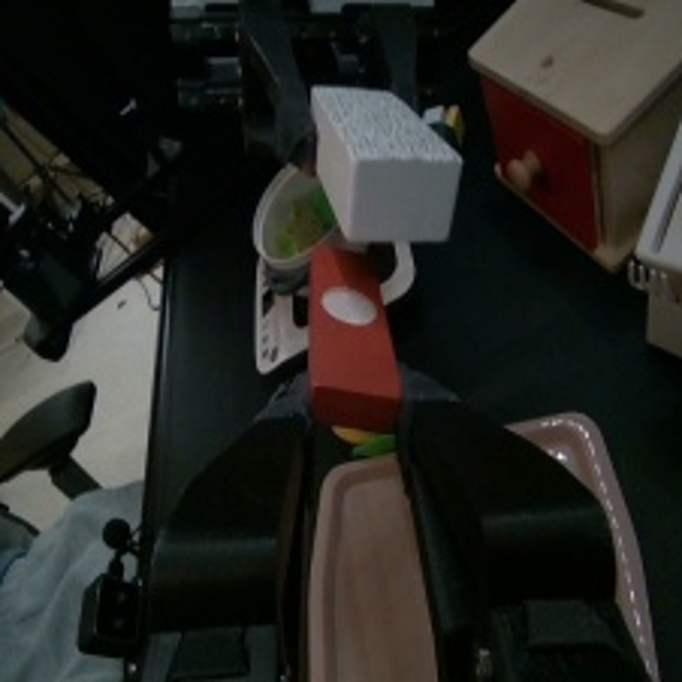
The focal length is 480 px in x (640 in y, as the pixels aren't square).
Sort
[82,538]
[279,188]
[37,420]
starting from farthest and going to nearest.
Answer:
[37,420] > [82,538] > [279,188]

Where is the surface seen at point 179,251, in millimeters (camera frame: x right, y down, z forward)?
(-254, -105, 736)

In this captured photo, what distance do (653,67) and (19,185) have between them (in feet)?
13.347

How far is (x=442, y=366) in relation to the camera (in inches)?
15.30

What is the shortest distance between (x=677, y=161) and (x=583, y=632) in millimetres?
238

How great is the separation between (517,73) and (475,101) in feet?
0.668

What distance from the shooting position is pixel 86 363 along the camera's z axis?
2368 millimetres

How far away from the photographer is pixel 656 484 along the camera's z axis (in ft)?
0.907

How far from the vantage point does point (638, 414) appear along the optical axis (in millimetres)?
299

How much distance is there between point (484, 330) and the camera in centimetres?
38.5

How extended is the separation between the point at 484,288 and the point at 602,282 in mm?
88

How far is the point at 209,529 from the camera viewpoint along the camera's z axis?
74 mm

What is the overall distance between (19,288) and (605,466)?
832mm

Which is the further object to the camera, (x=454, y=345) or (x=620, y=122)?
(x=454, y=345)

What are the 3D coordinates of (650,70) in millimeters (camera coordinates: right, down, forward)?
(189, -124, 291)

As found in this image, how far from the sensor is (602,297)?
349 millimetres

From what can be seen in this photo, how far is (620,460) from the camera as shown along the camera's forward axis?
0.957 feet

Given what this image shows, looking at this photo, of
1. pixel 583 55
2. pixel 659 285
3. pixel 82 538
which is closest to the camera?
pixel 659 285

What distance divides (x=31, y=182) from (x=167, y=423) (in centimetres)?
364.4

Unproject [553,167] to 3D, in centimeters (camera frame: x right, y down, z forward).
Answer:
(15.7, -9.6, 35.3)

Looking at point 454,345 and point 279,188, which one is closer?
point 454,345

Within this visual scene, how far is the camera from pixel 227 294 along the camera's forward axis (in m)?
0.604

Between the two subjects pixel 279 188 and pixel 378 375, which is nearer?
pixel 378 375
